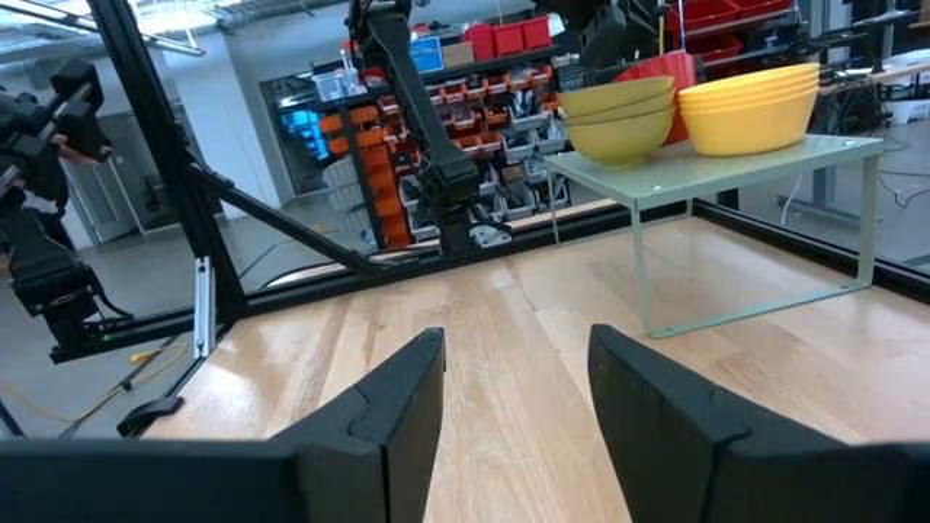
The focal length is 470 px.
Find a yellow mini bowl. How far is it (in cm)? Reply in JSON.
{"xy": [757, 82], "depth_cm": 39.5}
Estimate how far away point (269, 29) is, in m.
4.633
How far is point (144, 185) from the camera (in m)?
4.549
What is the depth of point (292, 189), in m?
5.040
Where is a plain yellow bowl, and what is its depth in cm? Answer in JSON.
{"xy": [615, 143], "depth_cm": 47.9}
